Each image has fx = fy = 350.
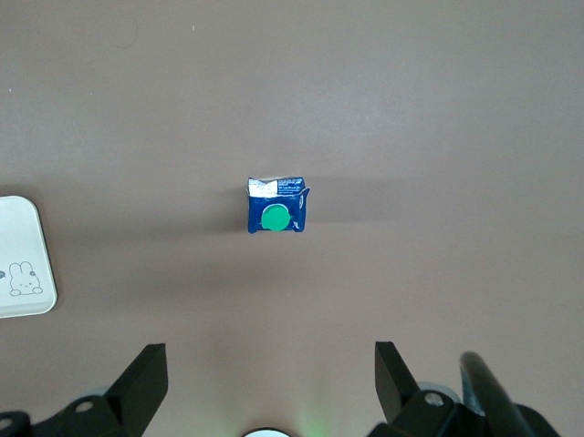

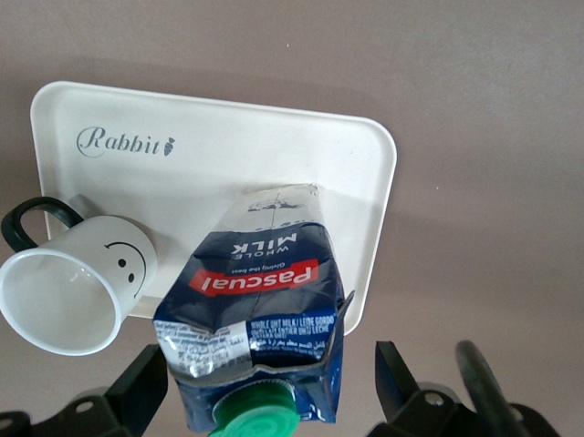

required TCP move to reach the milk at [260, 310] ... 0.1 centimetres to the left; 3.2 centimetres up; 3.5 centimetres back.
